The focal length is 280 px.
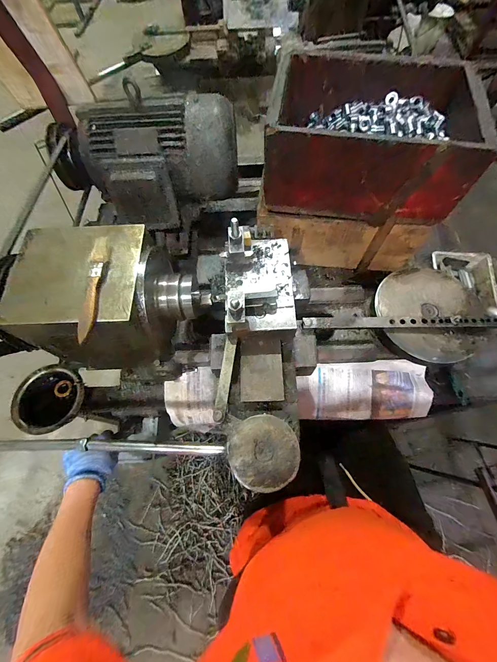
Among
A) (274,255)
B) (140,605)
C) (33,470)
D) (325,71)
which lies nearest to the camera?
(274,255)

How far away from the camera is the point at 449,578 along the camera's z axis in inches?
9.45

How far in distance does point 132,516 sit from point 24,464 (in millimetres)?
484

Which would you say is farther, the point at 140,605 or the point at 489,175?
the point at 489,175

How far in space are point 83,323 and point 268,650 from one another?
34.2cm

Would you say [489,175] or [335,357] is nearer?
[335,357]

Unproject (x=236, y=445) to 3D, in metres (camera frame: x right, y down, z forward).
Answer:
(-0.018, 0.164, 0.406)

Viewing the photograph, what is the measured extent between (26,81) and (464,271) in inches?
44.51

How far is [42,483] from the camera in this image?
47.59 inches

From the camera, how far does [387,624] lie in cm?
18.1

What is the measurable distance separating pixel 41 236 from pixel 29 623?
0.453 metres

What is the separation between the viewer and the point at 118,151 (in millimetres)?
539

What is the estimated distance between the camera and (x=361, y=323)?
49.1cm

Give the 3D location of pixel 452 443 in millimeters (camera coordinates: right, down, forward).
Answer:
(819, 454, 1142)

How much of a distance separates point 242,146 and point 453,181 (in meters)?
0.715

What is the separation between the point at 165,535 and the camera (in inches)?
43.41

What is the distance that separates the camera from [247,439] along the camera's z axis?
408 mm

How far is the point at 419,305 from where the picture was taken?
1.684ft

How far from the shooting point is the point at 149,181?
20.25 inches

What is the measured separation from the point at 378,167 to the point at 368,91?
0.749ft

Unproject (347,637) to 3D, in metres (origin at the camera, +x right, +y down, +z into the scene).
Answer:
(0.059, 0.181, 0.168)

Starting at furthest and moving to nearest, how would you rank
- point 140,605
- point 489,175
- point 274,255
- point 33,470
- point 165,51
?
point 489,175
point 33,470
point 140,605
point 165,51
point 274,255

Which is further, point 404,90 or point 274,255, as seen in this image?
point 404,90
